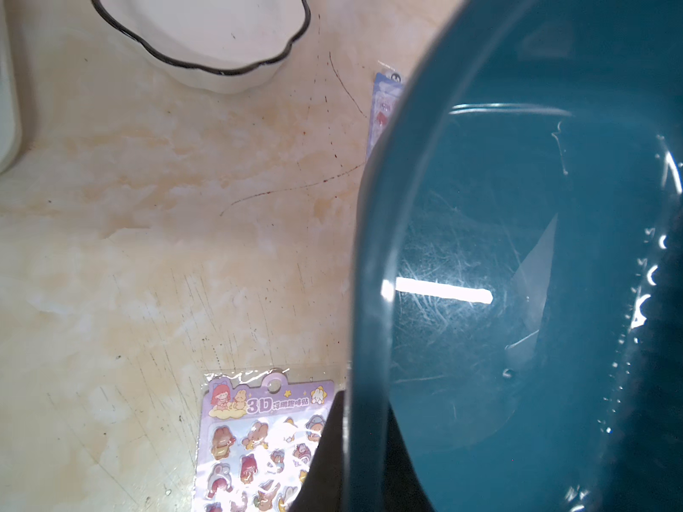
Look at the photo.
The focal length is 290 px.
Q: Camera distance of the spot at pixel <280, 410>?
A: around 21.7 cm
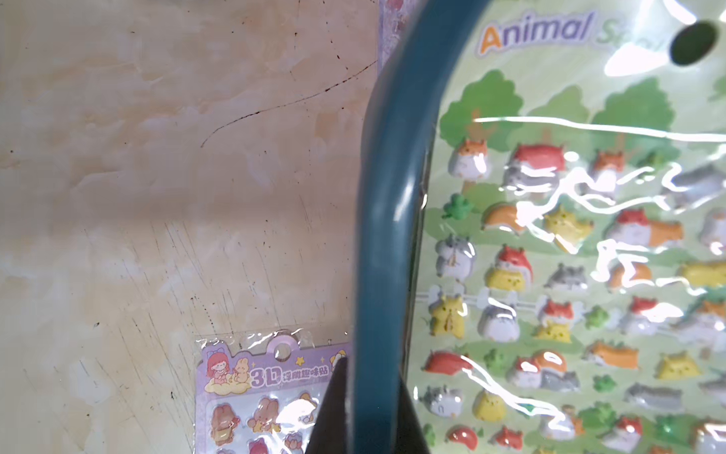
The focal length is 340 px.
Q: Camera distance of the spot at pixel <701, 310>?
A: around 10.8 cm
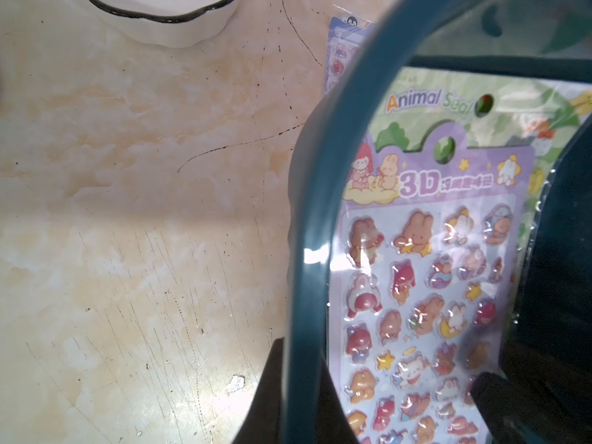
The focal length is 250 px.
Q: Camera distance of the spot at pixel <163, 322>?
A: around 17.7 cm
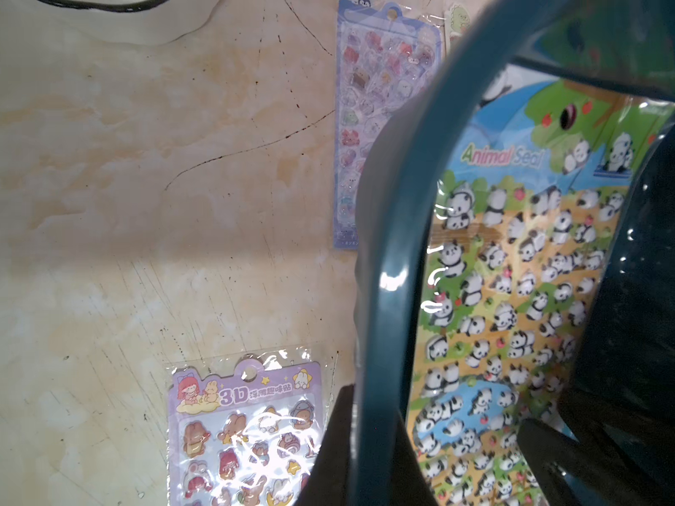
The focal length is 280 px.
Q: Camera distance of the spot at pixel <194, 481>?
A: around 18.5 cm
